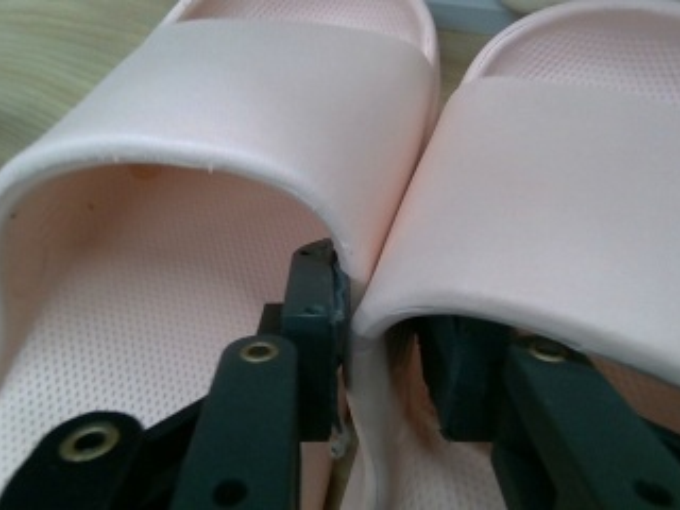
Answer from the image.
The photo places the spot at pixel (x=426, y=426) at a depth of 0.10 m.
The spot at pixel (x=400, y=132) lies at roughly 0.12 m from the camera.
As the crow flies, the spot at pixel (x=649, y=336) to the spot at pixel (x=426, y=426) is 0.05 m.
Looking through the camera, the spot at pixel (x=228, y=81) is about 0.10 m away.
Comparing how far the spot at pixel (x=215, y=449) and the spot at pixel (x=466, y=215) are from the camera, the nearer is the spot at pixel (x=215, y=449).
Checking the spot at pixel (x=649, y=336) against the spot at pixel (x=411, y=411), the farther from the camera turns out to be the spot at pixel (x=411, y=411).
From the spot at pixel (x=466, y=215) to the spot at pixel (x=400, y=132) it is 0.04 m.
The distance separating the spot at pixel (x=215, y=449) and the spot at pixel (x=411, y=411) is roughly 0.06 m.
